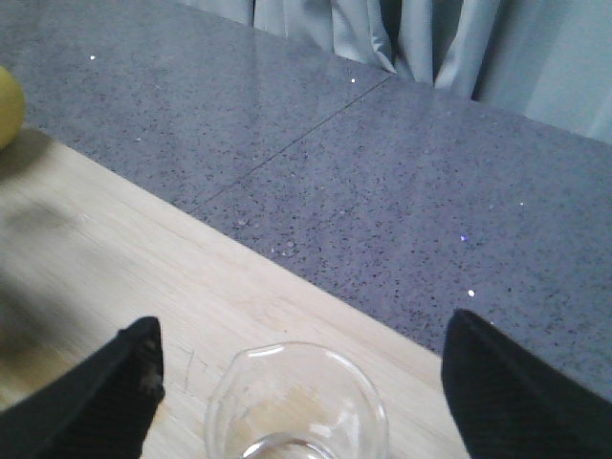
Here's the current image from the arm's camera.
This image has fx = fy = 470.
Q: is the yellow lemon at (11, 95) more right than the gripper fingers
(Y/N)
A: N
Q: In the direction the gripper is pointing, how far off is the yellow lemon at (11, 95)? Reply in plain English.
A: Along where the gripper points, the separation between its tips and the yellow lemon at (11, 95) is 199mm.
